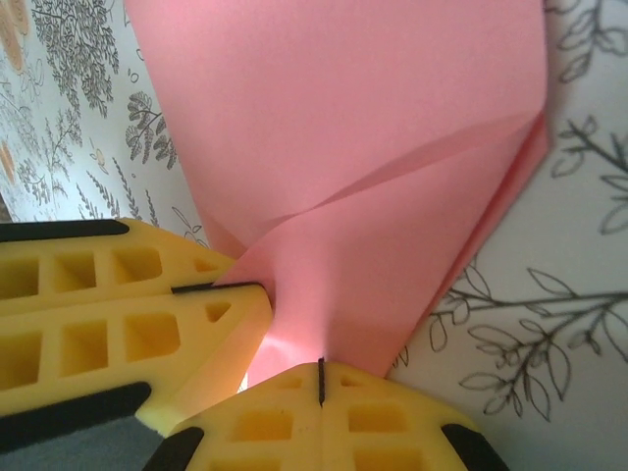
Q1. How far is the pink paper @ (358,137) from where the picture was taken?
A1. 66 mm

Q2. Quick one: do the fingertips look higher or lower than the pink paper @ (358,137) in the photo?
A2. lower

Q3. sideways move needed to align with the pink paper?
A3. right: 6 mm

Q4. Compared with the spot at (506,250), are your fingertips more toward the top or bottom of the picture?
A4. bottom

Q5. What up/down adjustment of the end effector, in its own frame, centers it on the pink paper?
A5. up: 59 mm

